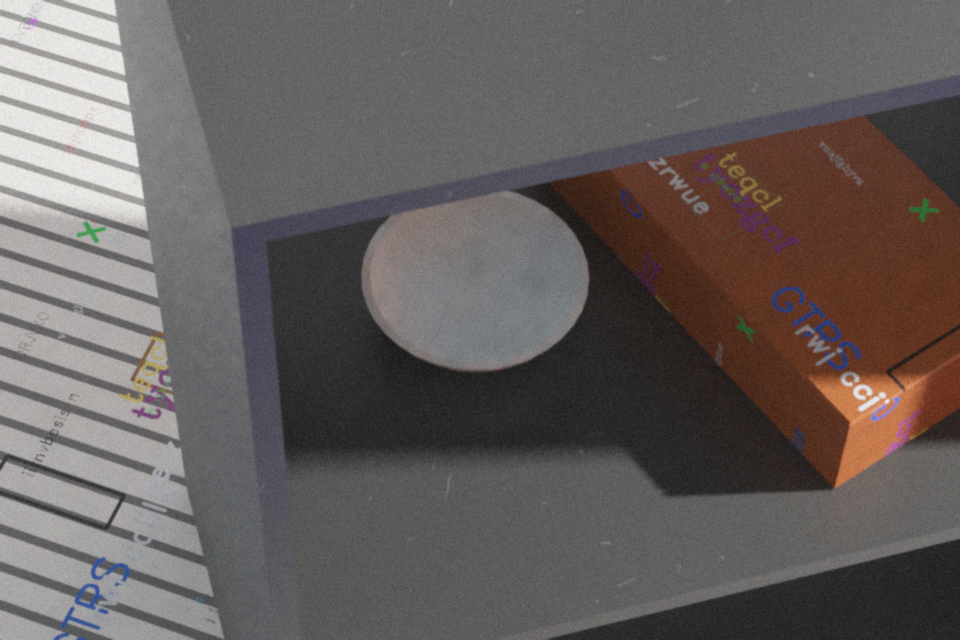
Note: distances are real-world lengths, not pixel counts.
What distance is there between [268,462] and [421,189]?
0.112 meters

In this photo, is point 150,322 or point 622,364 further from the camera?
point 150,322

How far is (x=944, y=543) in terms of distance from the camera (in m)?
1.097

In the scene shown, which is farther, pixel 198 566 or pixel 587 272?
pixel 198 566

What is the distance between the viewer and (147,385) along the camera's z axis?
3.767 ft

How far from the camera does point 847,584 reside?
1.085m

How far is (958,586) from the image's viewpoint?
108.5cm

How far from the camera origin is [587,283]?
2.809 feet

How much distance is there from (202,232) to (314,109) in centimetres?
8.3

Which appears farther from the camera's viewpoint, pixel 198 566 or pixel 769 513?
pixel 198 566

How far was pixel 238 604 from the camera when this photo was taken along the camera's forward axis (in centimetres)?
90.9

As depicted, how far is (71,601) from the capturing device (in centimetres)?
108.3

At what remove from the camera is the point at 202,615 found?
108.0cm

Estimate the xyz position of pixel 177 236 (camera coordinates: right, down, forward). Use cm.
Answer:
(-9.5, -2.6, 79.8)

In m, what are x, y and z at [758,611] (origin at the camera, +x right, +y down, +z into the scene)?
(0.118, 0.124, 1.076)

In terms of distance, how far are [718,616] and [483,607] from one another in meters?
0.288

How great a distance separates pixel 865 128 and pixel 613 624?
0.288 m

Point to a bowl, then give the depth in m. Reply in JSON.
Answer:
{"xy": [476, 281], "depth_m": 0.877}
